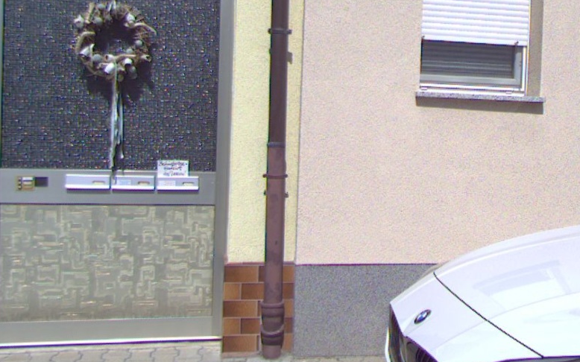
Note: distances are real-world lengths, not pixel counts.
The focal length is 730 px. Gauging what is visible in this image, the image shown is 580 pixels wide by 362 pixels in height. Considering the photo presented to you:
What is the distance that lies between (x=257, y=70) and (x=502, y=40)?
1.71m

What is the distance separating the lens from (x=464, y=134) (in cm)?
466

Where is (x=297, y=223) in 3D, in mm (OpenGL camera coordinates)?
(52, -253, -4608)

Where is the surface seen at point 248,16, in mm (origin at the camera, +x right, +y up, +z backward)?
(-247, 975, -4552)

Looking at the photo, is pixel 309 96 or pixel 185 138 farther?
pixel 185 138

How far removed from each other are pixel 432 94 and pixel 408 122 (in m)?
0.23

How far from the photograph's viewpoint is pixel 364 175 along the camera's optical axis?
4.62m

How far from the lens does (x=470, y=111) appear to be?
465 centimetres

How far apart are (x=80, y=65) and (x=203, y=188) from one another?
3.42 feet

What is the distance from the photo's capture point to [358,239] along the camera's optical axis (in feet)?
15.2

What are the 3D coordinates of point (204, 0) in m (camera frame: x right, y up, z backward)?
(-0.54, 1.12, -4.79)

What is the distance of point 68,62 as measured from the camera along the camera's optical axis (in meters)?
4.71

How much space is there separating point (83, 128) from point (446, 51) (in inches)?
94.3

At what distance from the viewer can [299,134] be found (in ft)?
14.9

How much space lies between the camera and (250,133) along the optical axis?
4.61 metres

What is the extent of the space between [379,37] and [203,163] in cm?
138

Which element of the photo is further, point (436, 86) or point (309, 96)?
point (436, 86)

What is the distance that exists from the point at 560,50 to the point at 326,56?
1591mm

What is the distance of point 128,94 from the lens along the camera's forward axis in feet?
15.8

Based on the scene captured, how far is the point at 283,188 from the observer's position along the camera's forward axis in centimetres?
465
